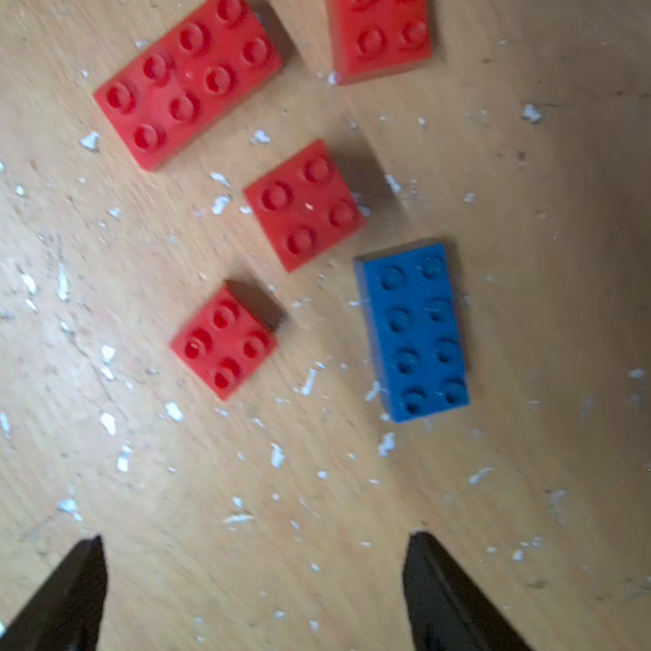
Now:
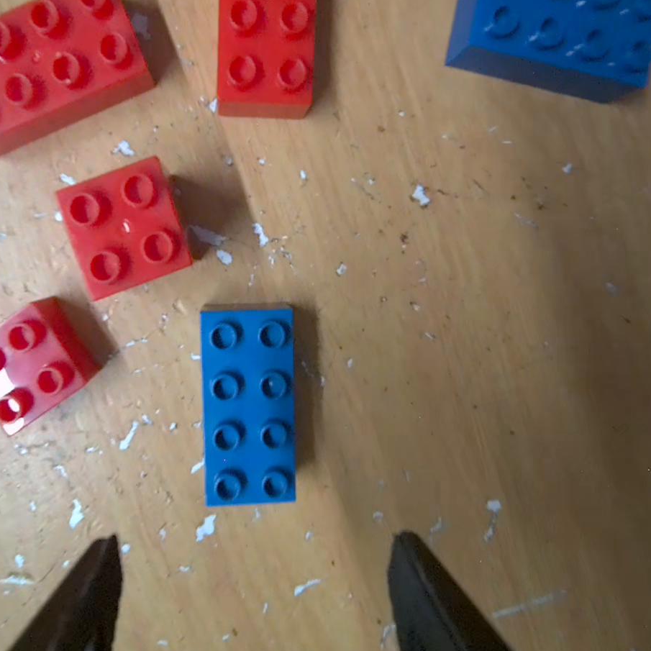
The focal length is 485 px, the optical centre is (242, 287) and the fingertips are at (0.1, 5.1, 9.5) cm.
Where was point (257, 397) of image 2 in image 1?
[426, 324]
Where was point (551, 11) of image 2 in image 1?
out of view
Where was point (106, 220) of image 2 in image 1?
[291, 203]
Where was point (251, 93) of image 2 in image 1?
[377, 60]
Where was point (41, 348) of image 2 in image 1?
[238, 323]
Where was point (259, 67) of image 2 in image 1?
[382, 35]
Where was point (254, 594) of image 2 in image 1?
[436, 490]
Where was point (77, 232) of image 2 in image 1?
[267, 219]
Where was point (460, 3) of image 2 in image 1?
out of view
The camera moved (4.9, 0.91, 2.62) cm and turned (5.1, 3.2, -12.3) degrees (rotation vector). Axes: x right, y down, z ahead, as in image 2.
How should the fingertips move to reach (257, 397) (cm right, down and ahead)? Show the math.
In image 1: (426, 324)
Lens distortion: small
Without the rotation = (426, 324) rotated by (-5.1, -3.2, 12.3) degrees = (382, 402)
Disparity in x = 382 - 257 = 125 px
Pixels from centre = 382 - 242 = 140 px
Depth = (focal length * move right - pixels from centre * move ahead) / disparity = (485 * 4.9 - 140 * 2.62) / 125 = (2376.5 - 366.8) / 125 = 2009.7 / 125 = 16.1 cm
Right of the camera ~ 0.5 cm
Down from the camera ~ 3.4 cm
From the fingertips = (right, down, depth) - fingertips = (0.5, 3.4, 16.1) - (0.1, 5.1, 9.5) = (0.4, -1.7, 6.6) cm
Would the fingertips close on that exact spot? no
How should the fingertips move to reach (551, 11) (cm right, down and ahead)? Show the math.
In image 1: out of view, so can't triangulate
Estimated depth ~ 15.6 cm
Right of the camera ~ 10.0 cm
Down from the camera ~ -8.3 cm
From the fingertips = (right, down, depth) - fingertips = (10.0, -8.3, 15.6) - (0.1, 5.1, 9.5) = (9.9, -13.4, 6.1) cm
Would the fingertips close on that exact spot? no
